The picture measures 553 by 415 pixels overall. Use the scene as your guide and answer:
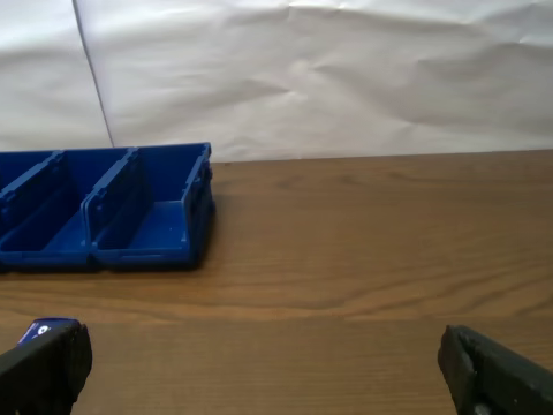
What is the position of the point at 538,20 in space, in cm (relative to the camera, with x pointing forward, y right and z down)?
(50.4, 34.6, -24.7)

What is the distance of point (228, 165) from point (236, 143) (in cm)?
3.8

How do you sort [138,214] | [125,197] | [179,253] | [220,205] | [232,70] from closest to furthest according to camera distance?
[179,253], [125,197], [138,214], [220,205], [232,70]

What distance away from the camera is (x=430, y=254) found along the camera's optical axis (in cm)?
38.8

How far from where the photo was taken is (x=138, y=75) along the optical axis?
0.538m

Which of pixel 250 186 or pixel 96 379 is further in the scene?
pixel 250 186

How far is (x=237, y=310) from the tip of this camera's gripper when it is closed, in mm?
242

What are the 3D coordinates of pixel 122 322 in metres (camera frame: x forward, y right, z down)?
(0.325, -0.134, 0.100)

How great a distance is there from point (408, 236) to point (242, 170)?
0.901 feet

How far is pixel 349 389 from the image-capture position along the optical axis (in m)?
0.262

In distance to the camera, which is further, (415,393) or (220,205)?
(220,205)

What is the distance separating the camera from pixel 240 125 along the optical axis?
1.886 feet

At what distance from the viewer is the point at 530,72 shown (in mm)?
538

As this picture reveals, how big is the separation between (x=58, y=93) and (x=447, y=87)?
57.2 cm

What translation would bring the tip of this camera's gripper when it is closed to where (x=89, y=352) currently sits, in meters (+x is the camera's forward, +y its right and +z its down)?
(-0.003, -0.047, 0.006)

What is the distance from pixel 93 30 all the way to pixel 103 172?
7.91 inches

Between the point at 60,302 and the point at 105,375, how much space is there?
10.9 cm

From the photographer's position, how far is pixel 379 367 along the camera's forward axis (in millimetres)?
276

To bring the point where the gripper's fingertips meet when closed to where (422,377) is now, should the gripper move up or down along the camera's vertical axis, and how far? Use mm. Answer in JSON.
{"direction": "down", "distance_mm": 89}

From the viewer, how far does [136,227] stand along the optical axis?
1.446 ft

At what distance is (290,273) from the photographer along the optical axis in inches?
14.58

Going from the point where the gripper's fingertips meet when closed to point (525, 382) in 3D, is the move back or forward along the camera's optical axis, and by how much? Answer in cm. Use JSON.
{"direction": "back", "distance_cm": 3.0}

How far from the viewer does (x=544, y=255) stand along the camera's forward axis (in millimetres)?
379

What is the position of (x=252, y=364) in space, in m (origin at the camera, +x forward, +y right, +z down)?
(0.282, -0.018, 0.119)

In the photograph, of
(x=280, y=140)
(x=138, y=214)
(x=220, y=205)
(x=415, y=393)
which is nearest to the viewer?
(x=415, y=393)

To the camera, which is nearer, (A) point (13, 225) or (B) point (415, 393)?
(B) point (415, 393)

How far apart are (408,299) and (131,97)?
1.529 ft
